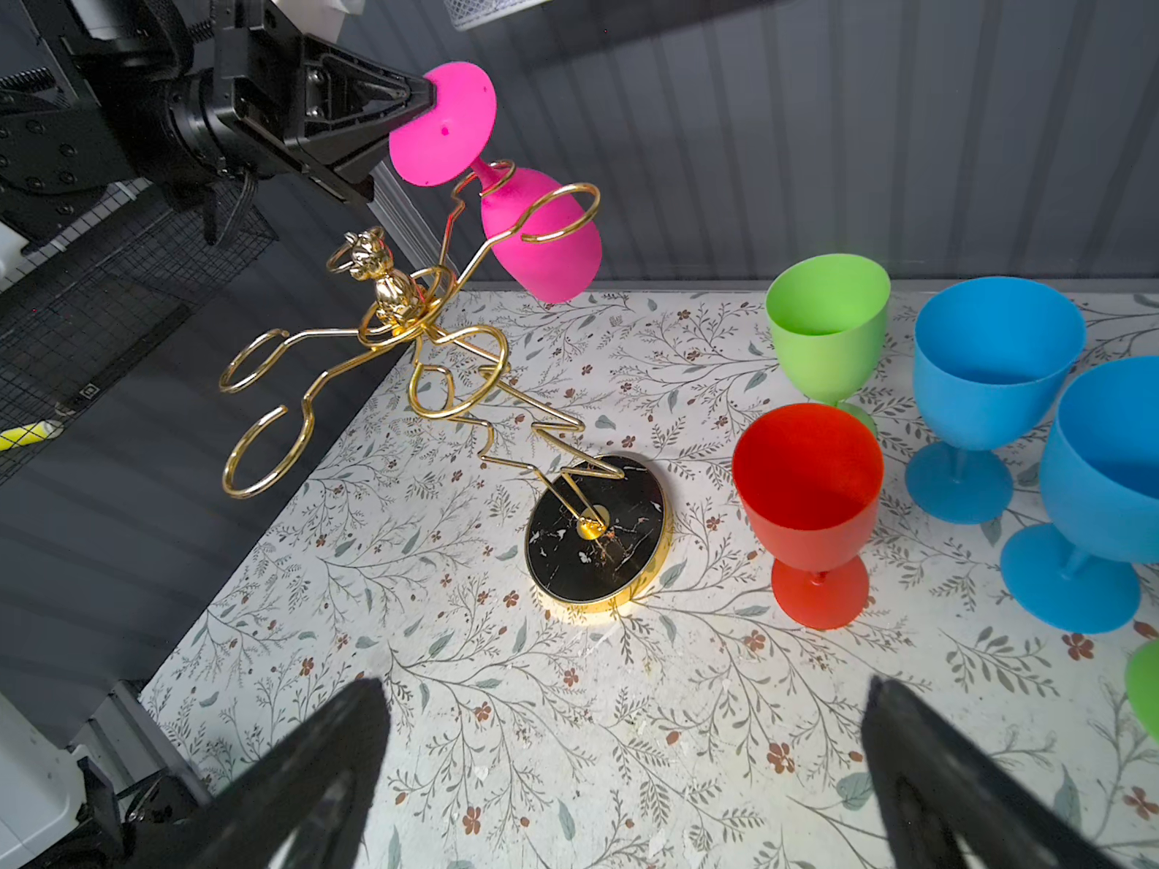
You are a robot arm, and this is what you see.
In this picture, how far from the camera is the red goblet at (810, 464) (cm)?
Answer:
33.2 centimeters
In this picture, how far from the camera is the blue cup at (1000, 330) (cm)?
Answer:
32.2 centimeters
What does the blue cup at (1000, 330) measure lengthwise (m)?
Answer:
0.183 meters
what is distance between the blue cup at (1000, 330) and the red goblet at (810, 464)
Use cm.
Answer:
14.7 centimeters
